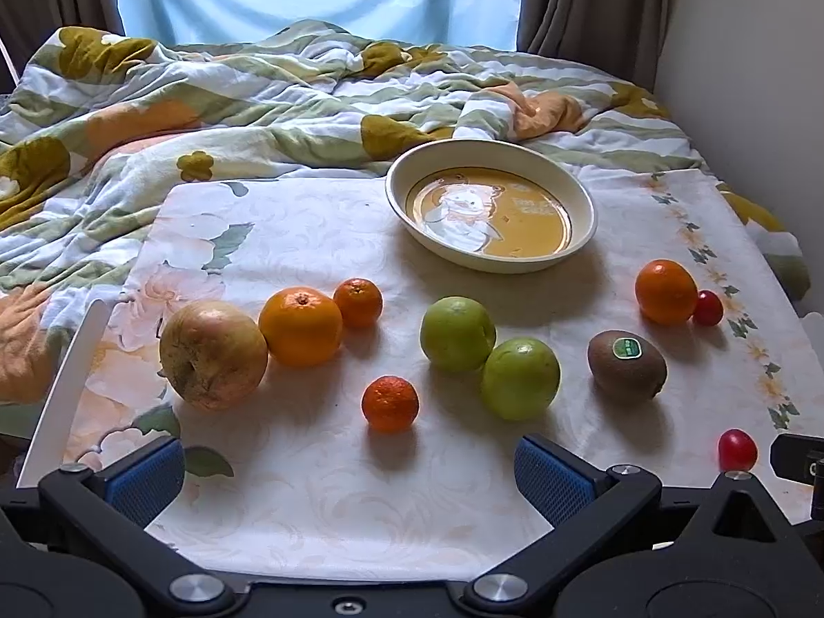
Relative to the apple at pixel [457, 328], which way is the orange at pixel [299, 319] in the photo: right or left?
Left
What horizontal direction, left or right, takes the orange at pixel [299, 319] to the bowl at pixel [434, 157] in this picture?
Right
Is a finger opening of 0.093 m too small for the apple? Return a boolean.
False
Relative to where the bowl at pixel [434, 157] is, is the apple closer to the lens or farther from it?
Closer
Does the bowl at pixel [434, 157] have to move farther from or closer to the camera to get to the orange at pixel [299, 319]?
Closer
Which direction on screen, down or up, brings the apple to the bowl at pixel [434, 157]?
Up
